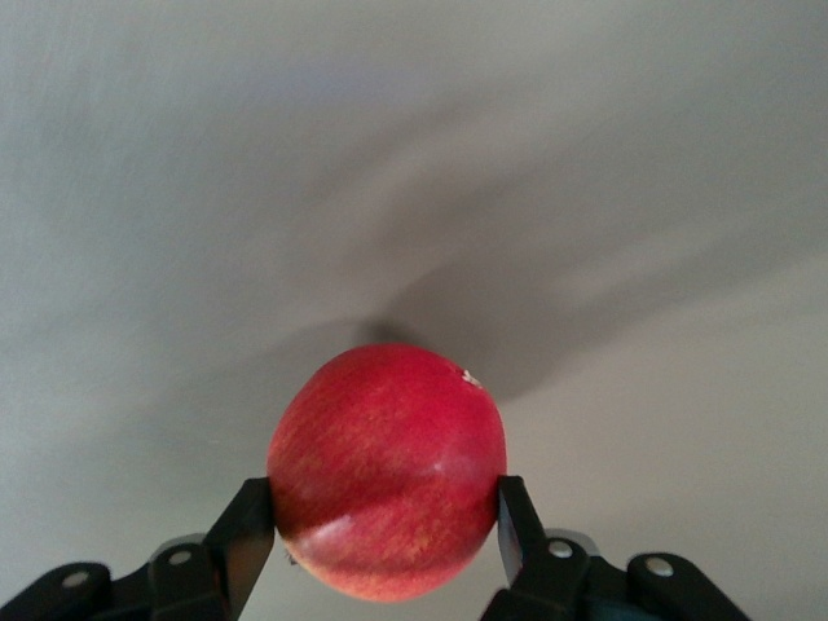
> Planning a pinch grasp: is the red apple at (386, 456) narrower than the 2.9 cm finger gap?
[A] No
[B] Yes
A
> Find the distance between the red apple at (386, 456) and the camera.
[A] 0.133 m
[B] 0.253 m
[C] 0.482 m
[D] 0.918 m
A
